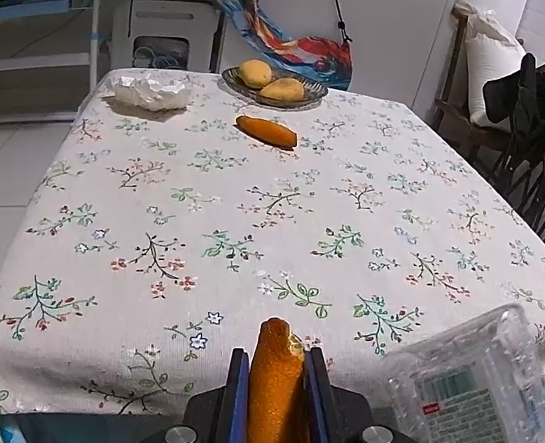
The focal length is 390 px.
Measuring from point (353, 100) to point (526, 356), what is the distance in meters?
0.559

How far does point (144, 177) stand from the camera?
0.310 m

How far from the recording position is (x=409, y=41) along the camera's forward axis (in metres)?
1.329

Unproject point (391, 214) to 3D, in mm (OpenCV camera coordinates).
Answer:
(106, -8, 339)

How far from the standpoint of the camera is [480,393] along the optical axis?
0.329ft

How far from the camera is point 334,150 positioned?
430 mm

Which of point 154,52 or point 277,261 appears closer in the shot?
point 277,261

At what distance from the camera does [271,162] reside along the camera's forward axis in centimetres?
37.4

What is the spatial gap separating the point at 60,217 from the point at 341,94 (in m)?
0.494

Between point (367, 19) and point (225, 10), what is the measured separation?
1.654ft

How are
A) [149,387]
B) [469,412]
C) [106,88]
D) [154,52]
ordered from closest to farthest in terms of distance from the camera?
[469,412], [149,387], [106,88], [154,52]

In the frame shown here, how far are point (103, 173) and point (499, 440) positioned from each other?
0.317 m

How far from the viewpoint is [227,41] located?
1.250 meters

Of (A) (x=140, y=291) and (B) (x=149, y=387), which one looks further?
(A) (x=140, y=291)

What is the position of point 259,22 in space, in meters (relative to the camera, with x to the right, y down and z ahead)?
(-0.041, -0.663, 1.185)

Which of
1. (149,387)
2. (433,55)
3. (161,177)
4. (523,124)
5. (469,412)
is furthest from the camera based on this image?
(433,55)

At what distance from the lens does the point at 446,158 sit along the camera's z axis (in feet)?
1.593

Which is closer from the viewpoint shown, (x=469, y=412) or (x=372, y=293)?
(x=469, y=412)

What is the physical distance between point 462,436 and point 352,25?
4.659ft

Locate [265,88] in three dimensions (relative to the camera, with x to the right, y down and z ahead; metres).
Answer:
(-0.009, -0.178, 0.504)

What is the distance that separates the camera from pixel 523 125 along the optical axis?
1022mm

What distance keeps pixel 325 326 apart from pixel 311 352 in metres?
0.105

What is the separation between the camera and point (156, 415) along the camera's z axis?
0.619ft
